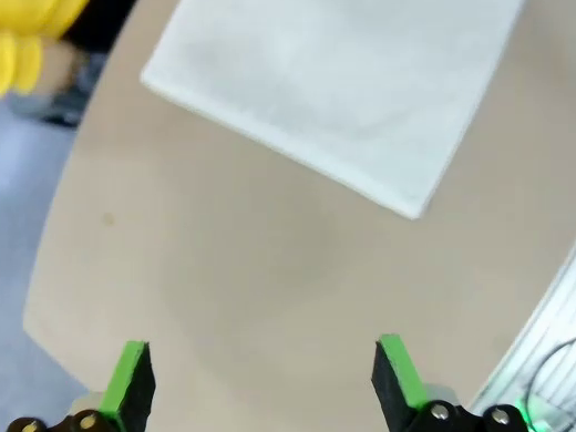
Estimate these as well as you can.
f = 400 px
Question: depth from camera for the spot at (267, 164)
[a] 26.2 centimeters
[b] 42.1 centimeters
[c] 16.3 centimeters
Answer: [b]

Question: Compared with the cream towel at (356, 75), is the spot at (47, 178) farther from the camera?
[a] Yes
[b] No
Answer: [a]

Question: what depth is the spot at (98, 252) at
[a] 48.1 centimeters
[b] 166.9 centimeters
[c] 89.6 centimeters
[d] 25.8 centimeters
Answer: [a]

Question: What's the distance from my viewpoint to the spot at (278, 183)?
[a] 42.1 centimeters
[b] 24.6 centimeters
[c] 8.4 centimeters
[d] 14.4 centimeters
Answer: [a]

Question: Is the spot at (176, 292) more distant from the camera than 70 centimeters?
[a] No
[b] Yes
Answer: [a]

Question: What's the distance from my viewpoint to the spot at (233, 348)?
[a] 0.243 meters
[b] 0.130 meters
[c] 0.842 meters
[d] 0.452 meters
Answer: [d]

